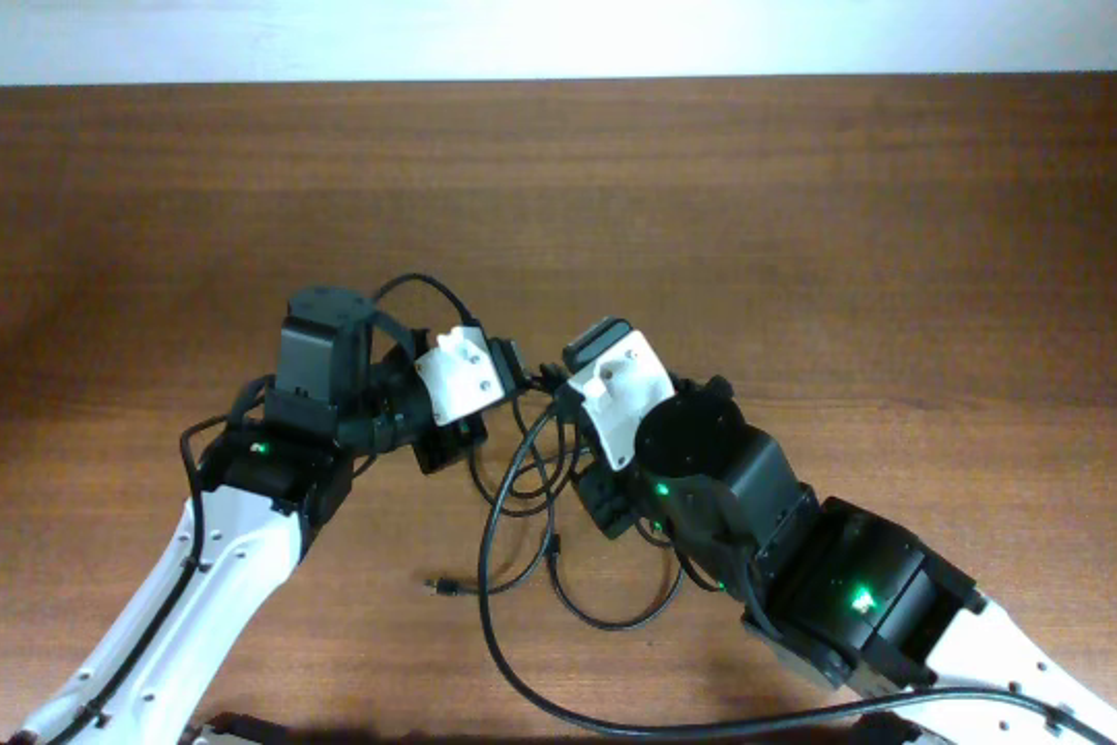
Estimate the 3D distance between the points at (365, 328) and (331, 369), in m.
0.04
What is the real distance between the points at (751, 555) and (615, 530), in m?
0.15
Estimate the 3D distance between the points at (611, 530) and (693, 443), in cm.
15.6
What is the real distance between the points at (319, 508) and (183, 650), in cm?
12.9
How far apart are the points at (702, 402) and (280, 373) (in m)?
0.27
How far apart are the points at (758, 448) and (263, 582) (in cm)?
28.9
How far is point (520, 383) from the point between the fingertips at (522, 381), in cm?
1.7
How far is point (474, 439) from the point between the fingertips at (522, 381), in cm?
10.1
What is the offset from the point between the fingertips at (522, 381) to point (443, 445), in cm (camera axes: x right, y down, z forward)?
-5.9, 4.7, -7.5
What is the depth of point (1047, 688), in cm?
43.1
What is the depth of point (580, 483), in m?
0.57
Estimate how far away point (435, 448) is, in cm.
70.7
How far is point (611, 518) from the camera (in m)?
0.60
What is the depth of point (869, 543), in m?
0.47
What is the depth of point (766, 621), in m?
0.47
